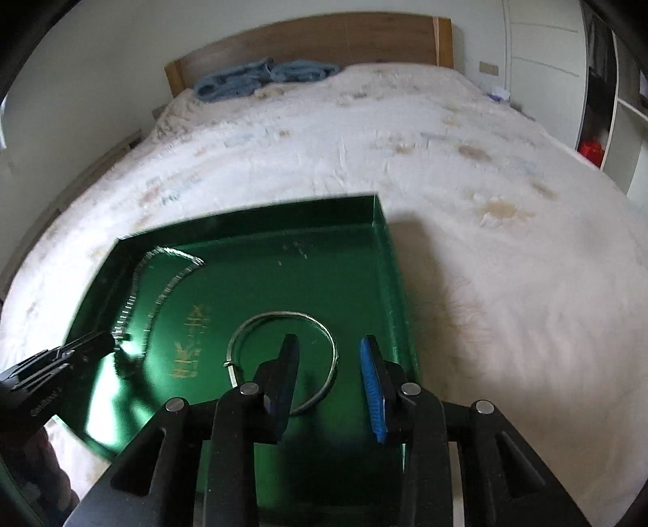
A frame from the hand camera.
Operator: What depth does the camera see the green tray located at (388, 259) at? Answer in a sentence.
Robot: It's roughly 16.0 cm from the lens.
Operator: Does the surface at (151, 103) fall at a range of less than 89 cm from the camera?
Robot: no
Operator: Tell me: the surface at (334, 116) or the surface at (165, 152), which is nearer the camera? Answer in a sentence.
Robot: It looks like the surface at (334, 116) is nearer.
